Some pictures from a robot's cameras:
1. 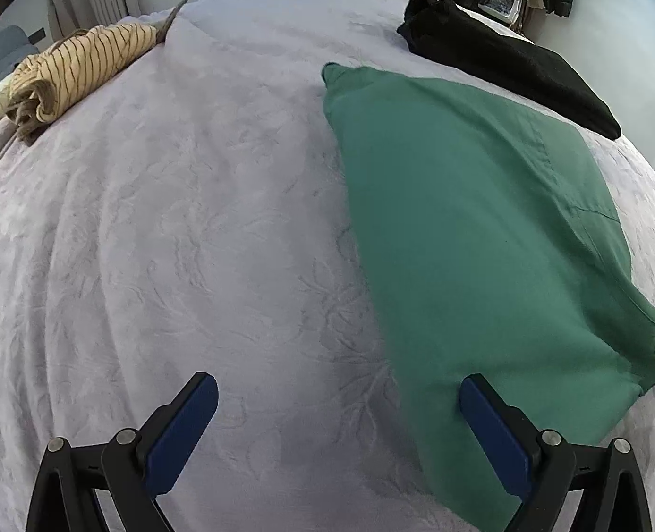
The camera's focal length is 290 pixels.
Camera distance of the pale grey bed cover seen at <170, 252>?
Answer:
18.8 cm
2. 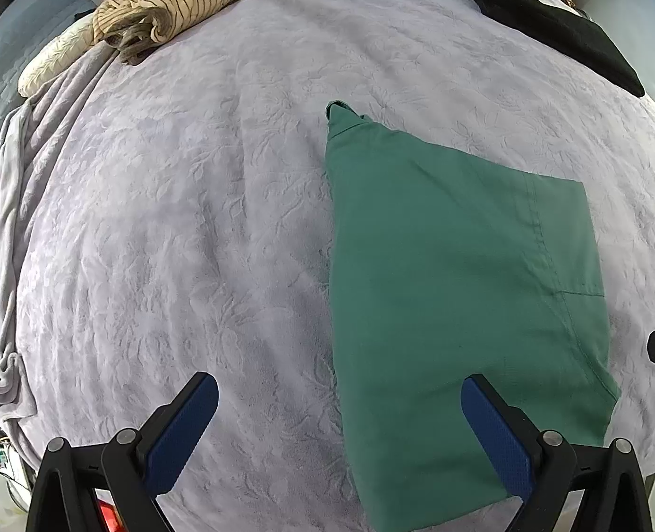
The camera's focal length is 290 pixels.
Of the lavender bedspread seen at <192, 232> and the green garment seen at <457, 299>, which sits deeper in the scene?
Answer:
the lavender bedspread
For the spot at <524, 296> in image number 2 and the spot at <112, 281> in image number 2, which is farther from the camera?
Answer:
the spot at <112, 281> in image number 2
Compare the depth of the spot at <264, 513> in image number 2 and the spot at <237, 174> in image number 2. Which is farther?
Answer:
the spot at <237, 174> in image number 2
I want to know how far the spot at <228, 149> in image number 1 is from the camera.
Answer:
24.2 cm
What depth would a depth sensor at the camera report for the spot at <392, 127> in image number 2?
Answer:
29.6 cm
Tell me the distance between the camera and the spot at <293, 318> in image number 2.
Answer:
23.7 cm
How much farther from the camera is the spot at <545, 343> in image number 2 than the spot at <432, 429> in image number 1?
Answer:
5.9 cm
